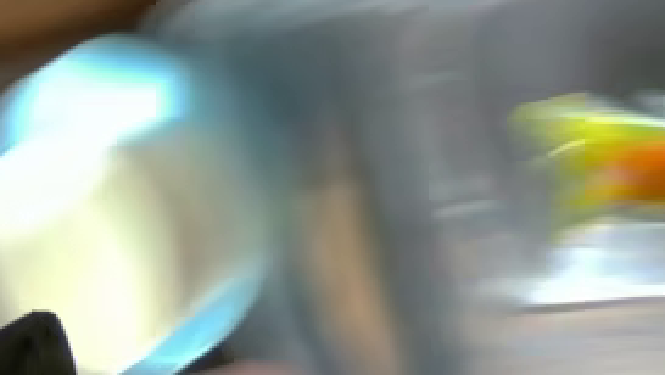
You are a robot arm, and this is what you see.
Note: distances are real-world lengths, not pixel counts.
How long would a straight line from point 164,371 to point 218,186 be? approx. 6.7 centimeters
How long would a straight line from point 483,76 to point 74,3 be? approx. 18.1 centimeters
How long would a straight line from point 169,349 to point 45,286 be? approx. 4.5 centimeters
